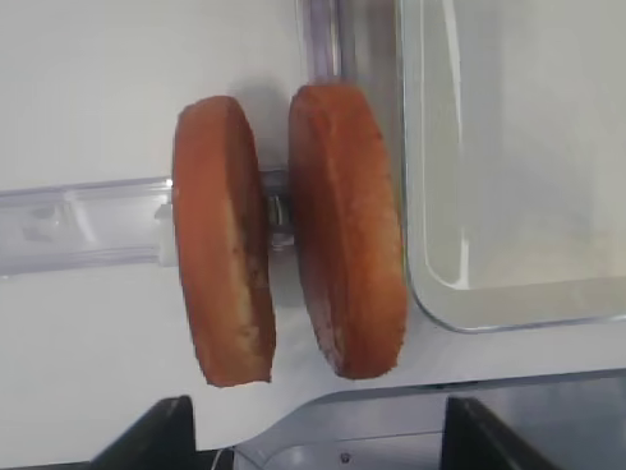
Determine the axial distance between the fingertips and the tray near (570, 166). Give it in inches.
6.2in.
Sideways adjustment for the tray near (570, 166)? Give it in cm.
Right: 10.7cm.
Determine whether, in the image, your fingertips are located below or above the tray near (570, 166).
Below.
